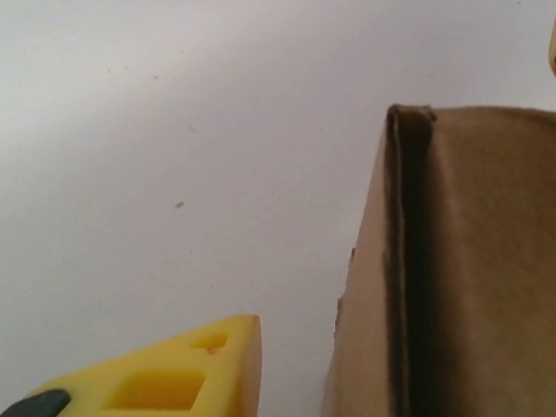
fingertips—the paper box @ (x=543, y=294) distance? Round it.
5 cm
